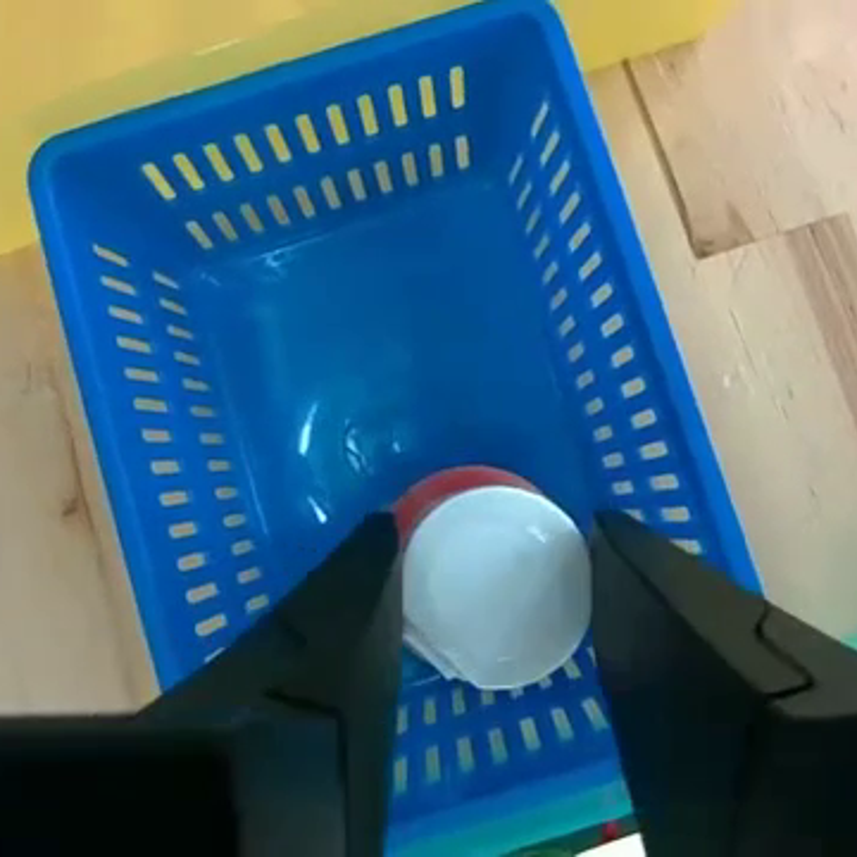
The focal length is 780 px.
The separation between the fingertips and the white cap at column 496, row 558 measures 0.01 meters.
